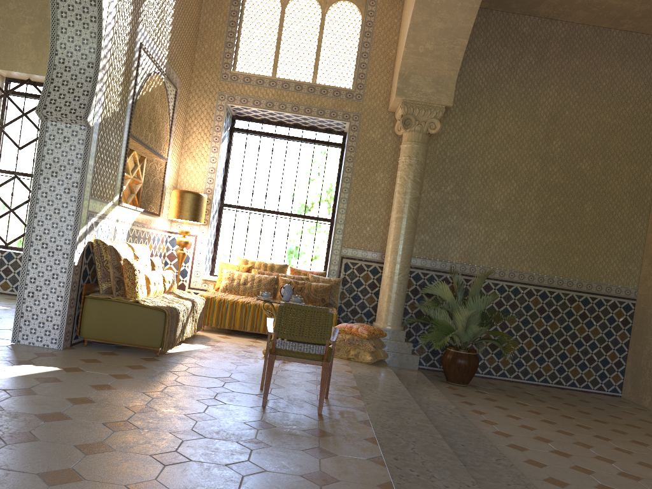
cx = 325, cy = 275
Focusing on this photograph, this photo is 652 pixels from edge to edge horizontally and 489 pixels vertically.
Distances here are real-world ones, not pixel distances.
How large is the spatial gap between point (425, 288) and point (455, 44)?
4916 mm

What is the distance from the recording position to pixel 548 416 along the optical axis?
32.4 ft

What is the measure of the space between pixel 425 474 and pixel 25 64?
12.6 meters

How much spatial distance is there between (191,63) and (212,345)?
21.4ft

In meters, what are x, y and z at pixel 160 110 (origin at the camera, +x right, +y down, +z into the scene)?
(-3.15, -3.14, 10.69)

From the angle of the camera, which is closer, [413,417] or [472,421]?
[413,417]

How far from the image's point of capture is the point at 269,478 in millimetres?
4349

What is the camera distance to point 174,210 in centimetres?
1167

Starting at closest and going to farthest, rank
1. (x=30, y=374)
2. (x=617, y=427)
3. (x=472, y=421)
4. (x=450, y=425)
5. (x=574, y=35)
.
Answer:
(x=30, y=374) → (x=450, y=425) → (x=472, y=421) → (x=617, y=427) → (x=574, y=35)

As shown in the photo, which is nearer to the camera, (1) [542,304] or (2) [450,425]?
(2) [450,425]

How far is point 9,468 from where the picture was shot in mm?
3852

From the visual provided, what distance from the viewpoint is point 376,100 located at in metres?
12.8

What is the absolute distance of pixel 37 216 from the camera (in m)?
7.74

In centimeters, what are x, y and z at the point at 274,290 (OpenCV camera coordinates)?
(-111, 32, 1223)

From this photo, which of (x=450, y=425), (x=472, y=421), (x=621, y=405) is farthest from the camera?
(x=621, y=405)

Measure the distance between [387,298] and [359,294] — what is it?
1.04 meters

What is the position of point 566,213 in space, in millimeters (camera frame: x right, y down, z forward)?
(5530, -1435, 12970)

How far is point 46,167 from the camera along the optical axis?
7.73m

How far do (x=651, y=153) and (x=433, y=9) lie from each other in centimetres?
631

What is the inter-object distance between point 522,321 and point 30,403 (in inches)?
418

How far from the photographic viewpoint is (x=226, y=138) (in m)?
13.3

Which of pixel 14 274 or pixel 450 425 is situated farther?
pixel 14 274

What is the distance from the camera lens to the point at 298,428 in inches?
227
